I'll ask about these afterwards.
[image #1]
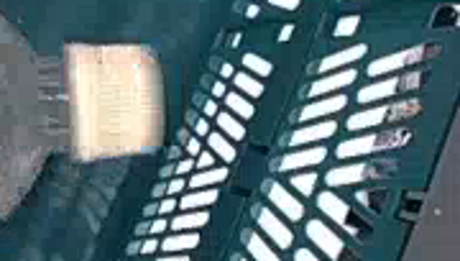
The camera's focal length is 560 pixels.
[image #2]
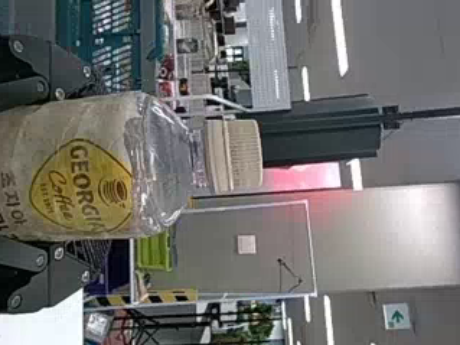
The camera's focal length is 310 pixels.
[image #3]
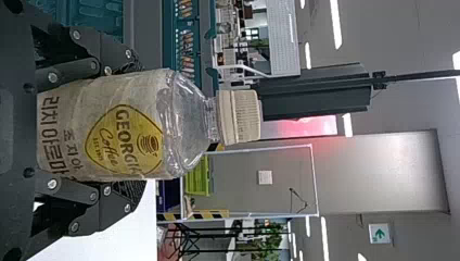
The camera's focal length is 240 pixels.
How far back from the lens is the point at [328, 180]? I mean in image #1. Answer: Approx. 10.2 inches.
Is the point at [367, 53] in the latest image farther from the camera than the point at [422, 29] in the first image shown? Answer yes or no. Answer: Yes.
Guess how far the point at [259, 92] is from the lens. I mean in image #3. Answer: Approx. 60.4 inches.
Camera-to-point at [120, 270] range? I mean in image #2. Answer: Approx. 77.3 inches.
